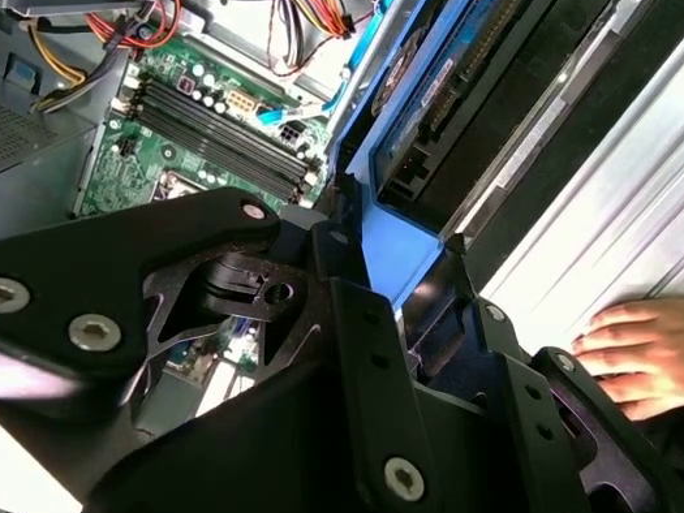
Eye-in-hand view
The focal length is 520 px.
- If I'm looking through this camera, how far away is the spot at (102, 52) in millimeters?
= 381
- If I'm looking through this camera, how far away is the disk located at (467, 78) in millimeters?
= 139
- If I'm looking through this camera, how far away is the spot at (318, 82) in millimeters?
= 375
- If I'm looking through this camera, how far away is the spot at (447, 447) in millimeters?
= 80
